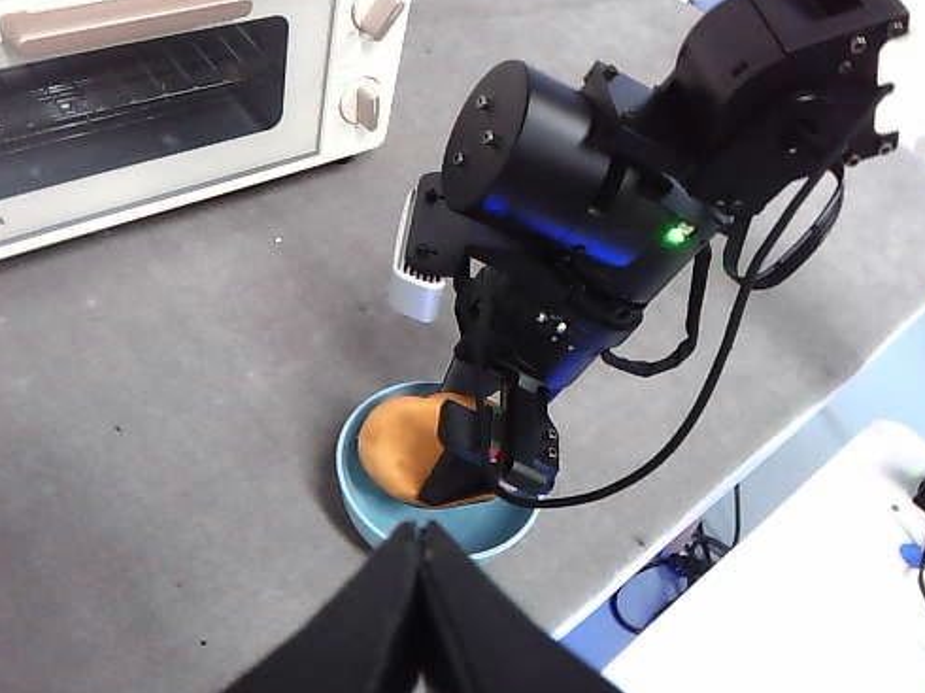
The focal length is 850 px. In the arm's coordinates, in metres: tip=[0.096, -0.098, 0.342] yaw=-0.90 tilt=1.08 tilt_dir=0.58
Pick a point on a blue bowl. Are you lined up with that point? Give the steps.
Blue bowl: at (486, 527)
Where the gripper would land if lowered straight down: below the image
Offset right in the image ≈ 0.090 m
Offset up in the image ≈ 0.199 m
Image right, in the arm's axes = (cos(yaw), sin(yaw)) = (cos(-0.90), sin(-0.90)) = (0.622, -0.783)
Image up, in the arm's axes = (-sin(yaw), cos(yaw)) = (0.783, 0.622)
Move = offset right × image right + offset up × image up = 0.090 × (0.622, -0.783) + 0.199 × (0.783, 0.622) = (0.212, 0.053) m
New position = tip + move = (0.096, -0.098) + (0.212, 0.053) = (0.308, -0.045) m
Distance to move = √(0.212² + 0.053²) = 0.219 m
Lined up (within 0.02 m)? 0.219 ≥ 0.02, so no
